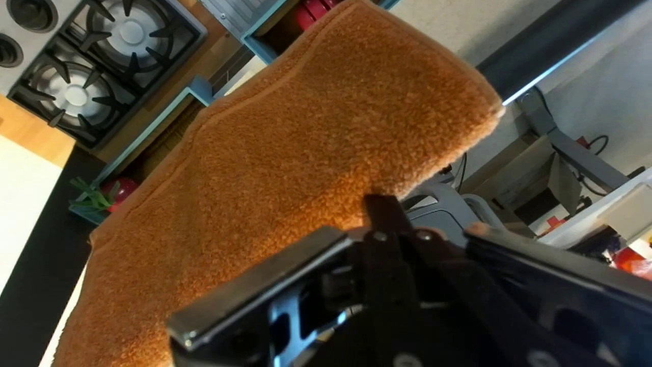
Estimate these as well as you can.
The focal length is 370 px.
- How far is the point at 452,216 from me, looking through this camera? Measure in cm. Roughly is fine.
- 100 cm
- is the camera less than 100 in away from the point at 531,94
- yes
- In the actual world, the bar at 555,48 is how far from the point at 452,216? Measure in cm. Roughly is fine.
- 89 cm
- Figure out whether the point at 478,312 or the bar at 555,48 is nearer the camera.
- the point at 478,312
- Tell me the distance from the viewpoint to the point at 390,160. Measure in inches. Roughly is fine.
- 7 in
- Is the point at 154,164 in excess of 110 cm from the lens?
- no
